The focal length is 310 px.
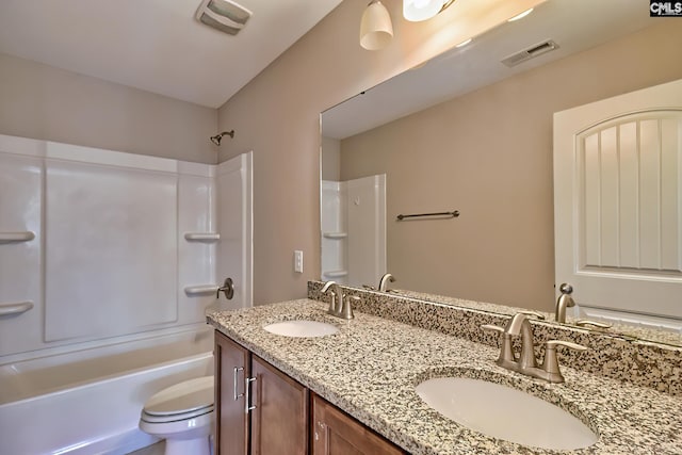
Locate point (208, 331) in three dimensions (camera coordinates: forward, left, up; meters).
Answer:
(2.67, 1.13, -0.89)

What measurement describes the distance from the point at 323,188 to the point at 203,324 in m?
1.82

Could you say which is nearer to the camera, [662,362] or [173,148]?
[662,362]

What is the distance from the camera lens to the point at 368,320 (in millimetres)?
1304

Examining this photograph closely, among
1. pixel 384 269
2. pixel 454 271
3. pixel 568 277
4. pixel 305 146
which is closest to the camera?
pixel 568 277

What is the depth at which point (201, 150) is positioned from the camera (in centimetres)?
282

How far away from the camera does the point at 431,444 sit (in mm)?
509

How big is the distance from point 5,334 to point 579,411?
9.47 feet

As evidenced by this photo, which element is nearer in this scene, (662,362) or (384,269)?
(662,362)

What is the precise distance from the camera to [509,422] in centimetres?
73

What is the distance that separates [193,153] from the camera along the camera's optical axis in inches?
109

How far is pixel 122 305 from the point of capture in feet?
7.70

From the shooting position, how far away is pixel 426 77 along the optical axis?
48.4 inches

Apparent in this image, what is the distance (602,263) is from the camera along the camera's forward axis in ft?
2.74

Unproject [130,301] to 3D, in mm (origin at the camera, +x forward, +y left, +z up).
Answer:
(2383, 1596, -557)

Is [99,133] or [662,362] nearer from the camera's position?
[662,362]

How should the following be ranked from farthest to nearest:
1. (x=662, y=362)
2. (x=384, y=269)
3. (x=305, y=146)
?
1. (x=305, y=146)
2. (x=384, y=269)
3. (x=662, y=362)

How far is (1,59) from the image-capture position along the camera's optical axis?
1996 millimetres

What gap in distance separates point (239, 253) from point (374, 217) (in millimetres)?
1338

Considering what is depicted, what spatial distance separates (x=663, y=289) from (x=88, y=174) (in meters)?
3.01

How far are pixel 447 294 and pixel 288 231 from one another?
108 centimetres

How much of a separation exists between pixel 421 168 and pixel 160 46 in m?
1.80

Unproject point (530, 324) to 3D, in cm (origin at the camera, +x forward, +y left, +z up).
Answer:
(82, -50, -25)
